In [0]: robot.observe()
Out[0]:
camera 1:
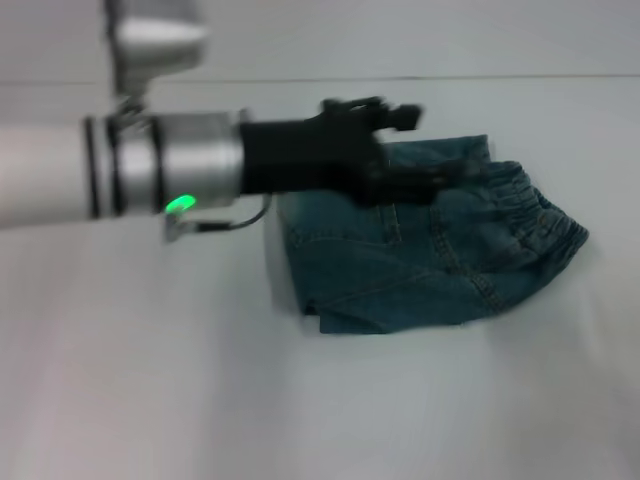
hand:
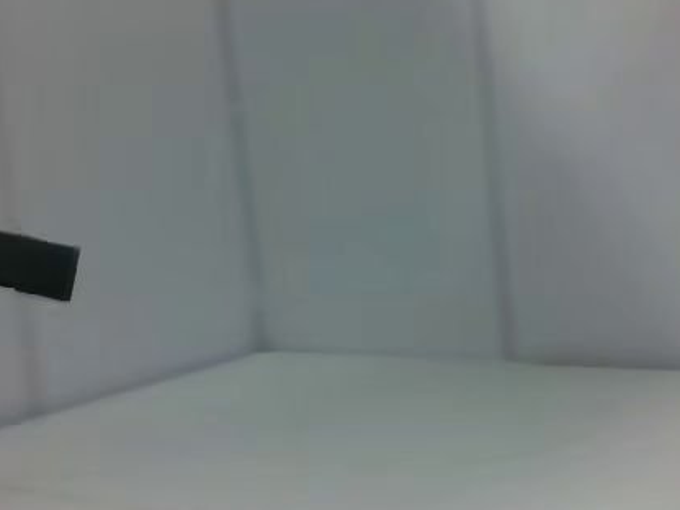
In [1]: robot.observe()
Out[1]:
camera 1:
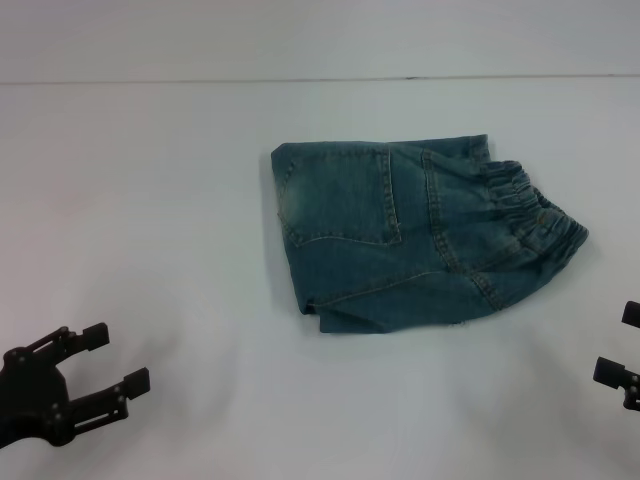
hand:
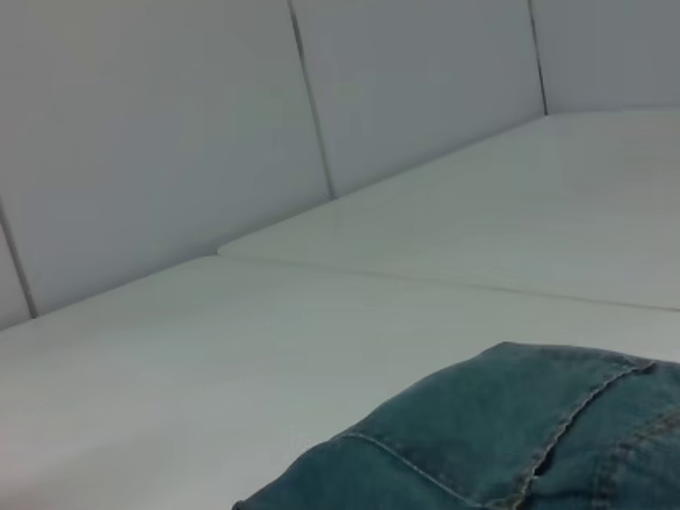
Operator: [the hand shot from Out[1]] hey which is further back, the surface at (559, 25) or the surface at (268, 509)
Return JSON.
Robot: {"answer": "surface at (559, 25)"}
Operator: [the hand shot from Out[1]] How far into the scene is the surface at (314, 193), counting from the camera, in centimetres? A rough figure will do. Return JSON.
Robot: {"answer_cm": 124}
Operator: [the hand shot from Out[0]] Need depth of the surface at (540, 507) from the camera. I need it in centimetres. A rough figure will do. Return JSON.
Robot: {"answer_cm": 69}
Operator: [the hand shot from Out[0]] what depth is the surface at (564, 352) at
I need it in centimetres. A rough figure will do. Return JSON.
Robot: {"answer_cm": 118}
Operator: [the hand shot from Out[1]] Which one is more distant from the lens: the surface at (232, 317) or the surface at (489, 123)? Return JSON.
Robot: {"answer": "surface at (489, 123)"}
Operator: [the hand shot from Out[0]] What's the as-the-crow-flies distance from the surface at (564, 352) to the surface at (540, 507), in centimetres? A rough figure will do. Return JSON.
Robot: {"answer_cm": 51}
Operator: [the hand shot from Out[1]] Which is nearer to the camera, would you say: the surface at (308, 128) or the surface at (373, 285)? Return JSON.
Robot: {"answer": "surface at (373, 285)"}
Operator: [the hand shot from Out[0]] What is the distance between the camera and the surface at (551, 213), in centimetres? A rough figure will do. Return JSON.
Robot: {"answer_cm": 116}
